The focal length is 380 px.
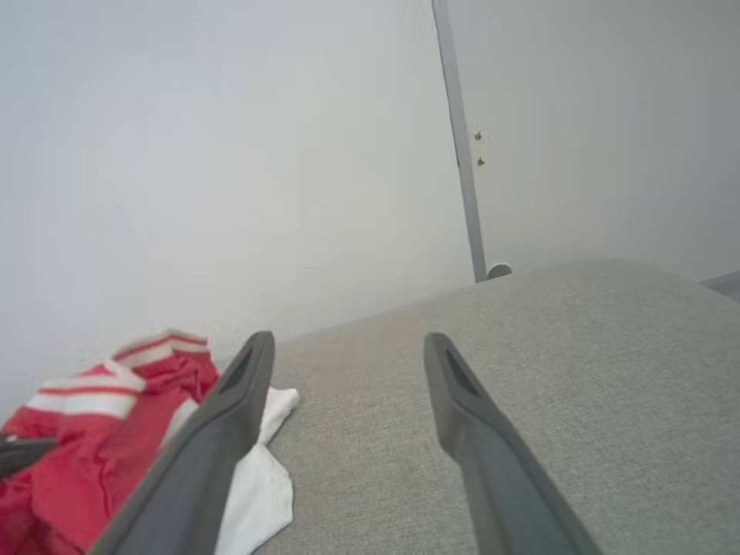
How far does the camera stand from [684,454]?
0.198 metres

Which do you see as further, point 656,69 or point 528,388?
point 656,69

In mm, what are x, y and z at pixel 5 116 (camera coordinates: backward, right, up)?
(-461, -465, 208)

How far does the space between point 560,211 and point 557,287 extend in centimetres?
33.8

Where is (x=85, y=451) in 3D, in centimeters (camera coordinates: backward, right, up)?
(-18.4, -15.0, -9.2)

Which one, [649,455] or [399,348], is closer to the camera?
[649,455]

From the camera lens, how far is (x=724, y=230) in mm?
723

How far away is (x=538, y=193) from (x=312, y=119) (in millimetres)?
388

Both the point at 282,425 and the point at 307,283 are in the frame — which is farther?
the point at 307,283

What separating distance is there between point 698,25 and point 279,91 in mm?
625

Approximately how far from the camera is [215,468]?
68mm

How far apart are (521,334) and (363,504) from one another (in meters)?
0.194

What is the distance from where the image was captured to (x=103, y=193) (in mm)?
509

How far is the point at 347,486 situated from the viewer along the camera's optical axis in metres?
0.222

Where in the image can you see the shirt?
(107, 431)

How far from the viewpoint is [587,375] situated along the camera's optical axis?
0.265m

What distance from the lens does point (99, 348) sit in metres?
0.583

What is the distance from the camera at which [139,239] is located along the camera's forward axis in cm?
53.5
